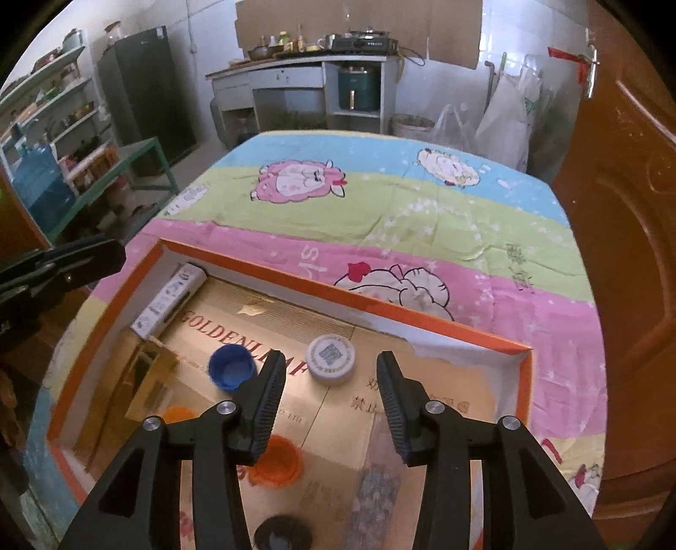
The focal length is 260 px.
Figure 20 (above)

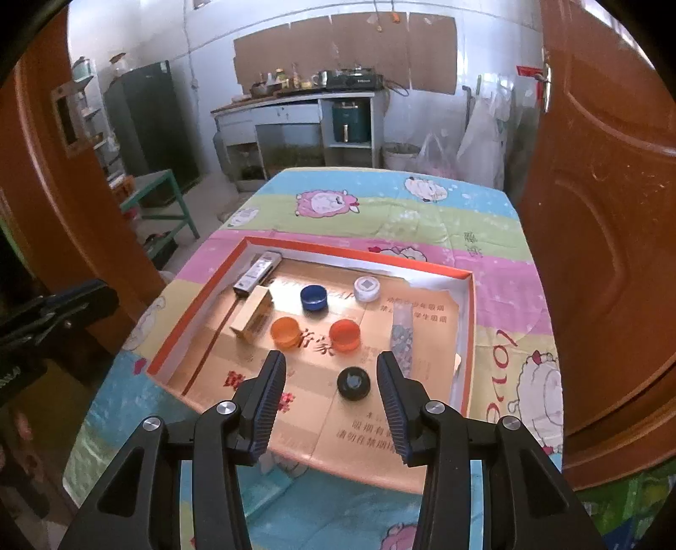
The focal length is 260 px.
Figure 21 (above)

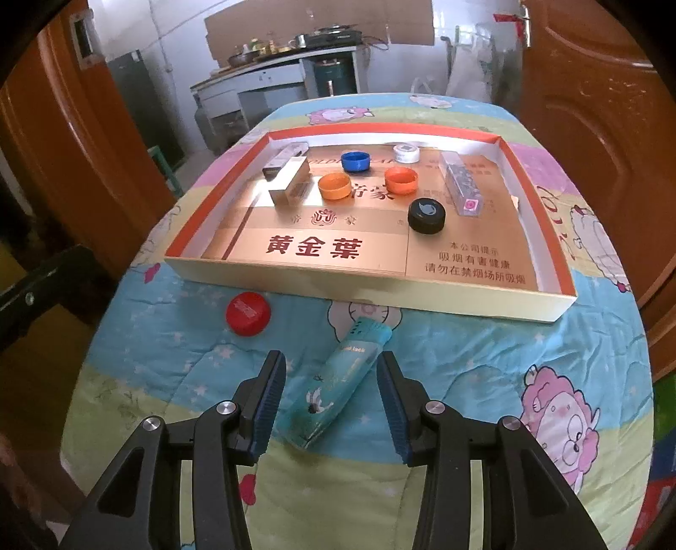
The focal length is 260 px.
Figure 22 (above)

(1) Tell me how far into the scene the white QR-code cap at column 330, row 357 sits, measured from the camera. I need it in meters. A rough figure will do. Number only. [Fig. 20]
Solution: 0.15
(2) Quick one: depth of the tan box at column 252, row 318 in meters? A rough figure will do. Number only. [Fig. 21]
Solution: 0.27
